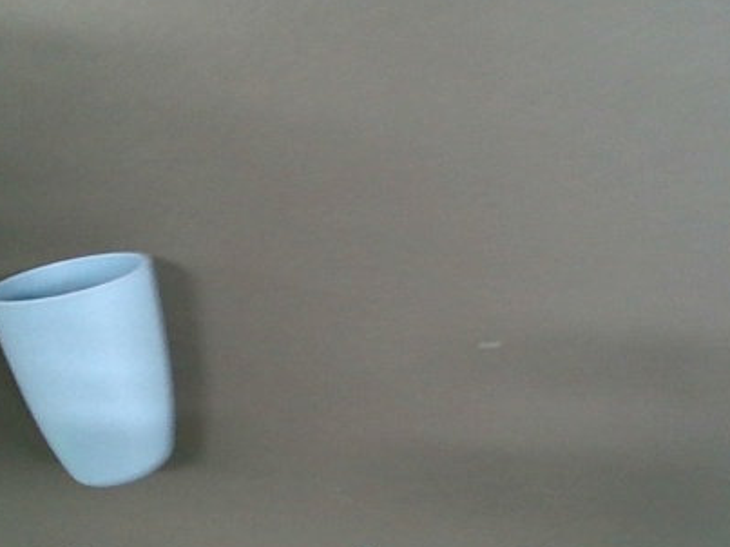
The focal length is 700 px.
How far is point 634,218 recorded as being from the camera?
15.22 inches

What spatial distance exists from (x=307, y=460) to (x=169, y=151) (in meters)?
0.189

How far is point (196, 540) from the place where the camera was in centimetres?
40.8

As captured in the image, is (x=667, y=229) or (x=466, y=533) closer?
(x=667, y=229)

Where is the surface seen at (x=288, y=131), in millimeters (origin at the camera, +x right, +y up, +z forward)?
(-39, 73, 367)

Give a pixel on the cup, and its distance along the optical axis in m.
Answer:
(93, 366), 0.335 m

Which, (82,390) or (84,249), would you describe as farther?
(84,249)

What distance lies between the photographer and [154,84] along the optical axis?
35.8 centimetres

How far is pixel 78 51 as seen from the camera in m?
0.353

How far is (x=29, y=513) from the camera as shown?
39.8 centimetres

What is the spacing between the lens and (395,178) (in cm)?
37.5

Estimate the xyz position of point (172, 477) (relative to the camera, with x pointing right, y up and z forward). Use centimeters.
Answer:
(-11.3, -12.0, 39.9)

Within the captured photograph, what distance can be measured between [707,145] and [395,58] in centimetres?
17.2

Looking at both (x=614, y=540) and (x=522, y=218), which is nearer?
(x=522, y=218)

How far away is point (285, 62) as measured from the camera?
0.360 meters

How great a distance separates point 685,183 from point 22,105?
0.349 m

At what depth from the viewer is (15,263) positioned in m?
0.370

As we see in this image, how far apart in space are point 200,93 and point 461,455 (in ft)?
0.811
